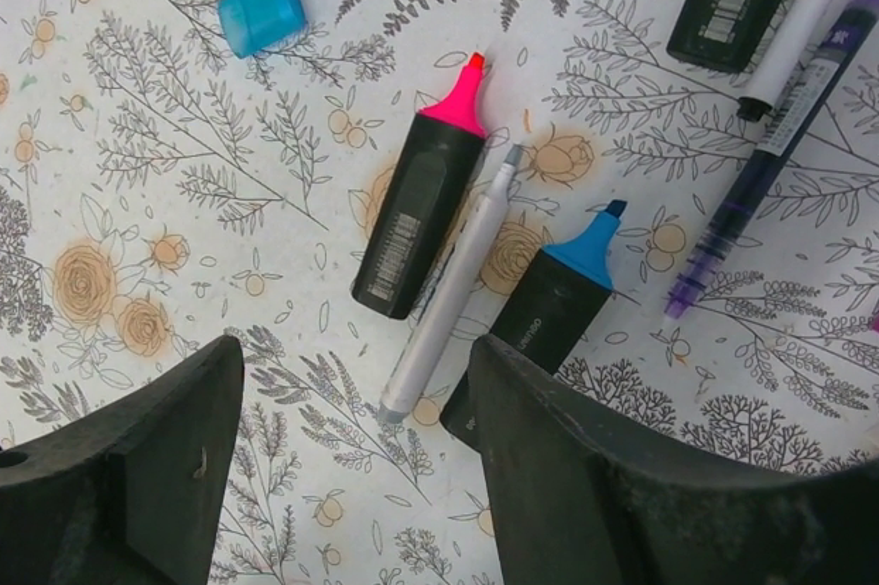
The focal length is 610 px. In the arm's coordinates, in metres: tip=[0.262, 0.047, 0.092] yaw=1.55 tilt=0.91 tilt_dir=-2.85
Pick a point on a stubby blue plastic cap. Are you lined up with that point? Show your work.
Stubby blue plastic cap: at (262, 16)
Where the gripper would land if lowered vertically: (437, 319)
Gap right in the picture: about -0.070 m
Gap up in the picture: about 0.120 m
Picture right, in the arm's axes = (cos(yaw), sin(yaw)) = (cos(1.55), sin(1.55)) = (0.021, 1.000)
Picture up, in the arm's axes = (-sin(yaw), cos(yaw)) = (-1.000, 0.021)
Move = gap right * picture right + gap up * picture up = -0.070 * (0.021, 1.000) + 0.120 * (-1.000, 0.021) = (-0.121, -0.067) m
Target = tip + move = (0.262, 0.047) + (-0.121, -0.067) = (0.141, -0.020) m
Distance to move = sqrt((-0.121)^2 + (-0.067)^2) = 0.138 m
Lined up (within 0.02 m)? 0.138 >= 0.02, so no
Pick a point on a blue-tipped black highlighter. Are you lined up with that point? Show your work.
Blue-tipped black highlighter: at (565, 287)
Where the gripper would land if lowered vertically: (437, 319)
Gap right in the picture: about 0.045 m
Gap up in the picture: about 0.012 m
Picture right, in the arm's axes = (cos(yaw), sin(yaw)) = (cos(1.55), sin(1.55)) = (0.021, 1.000)
Picture up, in the arm's axes = (-sin(yaw), cos(yaw)) = (-1.000, 0.021)
Move = gap right * picture right + gap up * picture up = 0.045 * (0.021, 1.000) + 0.012 * (-1.000, 0.021) = (-0.011, 0.045) m
Target = tip + move = (0.262, 0.047) + (-0.011, 0.045) = (0.251, 0.092) m
Distance to move = sqrt((-0.011)^2 + 0.045^2) = 0.046 m
Lined up (within 0.02 m)? 0.046 >= 0.02, so no
